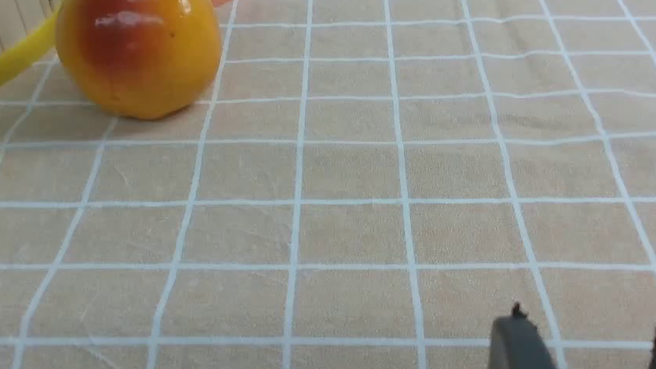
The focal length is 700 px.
So is the surface at (240, 96) further from the camera than 0.2 metres, would you say?

Yes.

At what distance from the camera does the surface at (189, 276) appear? Use a full sentence.

Seen from the camera, the surface at (189, 276) lies at a depth of 0.273 metres.

Is the surface at (605, 273) located more distant from the camera compared to the surface at (447, 121)?

No.

Camera-to-surface at (541, 289) range? Use a full sentence.

The z-distance from the camera to the surface at (541, 289) is 0.266 metres.

